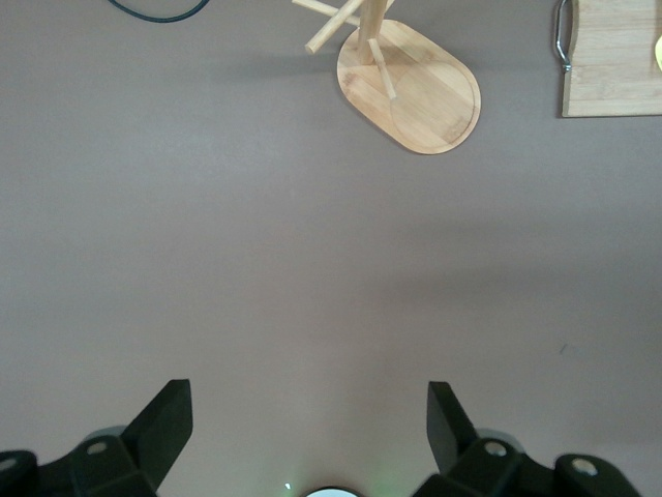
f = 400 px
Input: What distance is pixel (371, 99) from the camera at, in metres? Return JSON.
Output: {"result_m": 0.570}
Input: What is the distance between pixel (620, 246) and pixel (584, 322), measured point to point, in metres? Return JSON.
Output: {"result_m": 0.128}
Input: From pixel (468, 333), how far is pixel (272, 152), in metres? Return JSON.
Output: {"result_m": 0.415}
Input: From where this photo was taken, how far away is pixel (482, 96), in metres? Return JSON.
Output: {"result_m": 0.574}
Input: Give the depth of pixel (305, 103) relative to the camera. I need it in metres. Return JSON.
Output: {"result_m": 0.582}
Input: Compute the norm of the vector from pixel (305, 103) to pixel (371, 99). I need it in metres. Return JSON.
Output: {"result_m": 0.096}
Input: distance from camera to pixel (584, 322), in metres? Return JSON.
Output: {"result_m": 0.631}
